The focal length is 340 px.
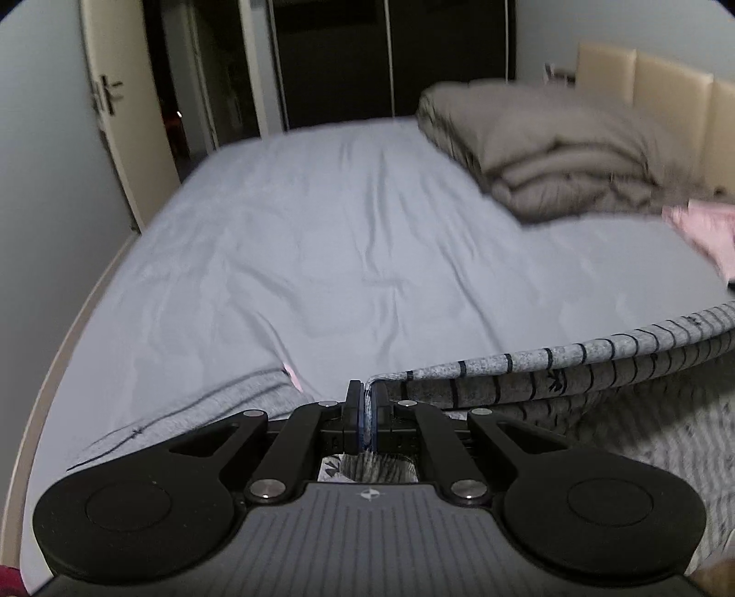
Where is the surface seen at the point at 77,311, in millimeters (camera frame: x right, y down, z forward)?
(-1337, 21, 1128)

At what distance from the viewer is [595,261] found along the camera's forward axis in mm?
555

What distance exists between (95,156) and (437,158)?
1666 millimetres

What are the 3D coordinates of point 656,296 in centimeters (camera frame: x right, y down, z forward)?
(52.3, -1.8, 47.3)

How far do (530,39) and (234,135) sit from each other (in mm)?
3114

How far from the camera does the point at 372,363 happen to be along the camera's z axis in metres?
0.411

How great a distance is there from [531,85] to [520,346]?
121.8 cm

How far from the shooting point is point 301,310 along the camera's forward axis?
0.487 m

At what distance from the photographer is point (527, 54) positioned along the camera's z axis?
5.839 ft

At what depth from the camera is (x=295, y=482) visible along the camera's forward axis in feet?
0.203

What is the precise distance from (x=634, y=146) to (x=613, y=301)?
0.618 metres

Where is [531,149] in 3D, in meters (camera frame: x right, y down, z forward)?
(0.361, -0.356, 0.664)

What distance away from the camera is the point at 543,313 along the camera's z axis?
1.510 ft

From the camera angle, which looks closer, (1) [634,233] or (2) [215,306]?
(2) [215,306]

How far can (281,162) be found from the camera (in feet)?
3.341

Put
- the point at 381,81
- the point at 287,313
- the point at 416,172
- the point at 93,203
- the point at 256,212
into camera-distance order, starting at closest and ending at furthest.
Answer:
the point at 287,313
the point at 256,212
the point at 416,172
the point at 93,203
the point at 381,81

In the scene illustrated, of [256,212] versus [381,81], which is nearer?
[256,212]

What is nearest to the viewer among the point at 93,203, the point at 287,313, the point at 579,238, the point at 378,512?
the point at 378,512

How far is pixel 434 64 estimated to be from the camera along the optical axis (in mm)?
1926

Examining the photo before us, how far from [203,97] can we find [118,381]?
3297 millimetres

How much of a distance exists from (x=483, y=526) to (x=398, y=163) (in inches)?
38.98

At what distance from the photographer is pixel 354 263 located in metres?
0.564

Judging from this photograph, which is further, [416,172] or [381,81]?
[381,81]
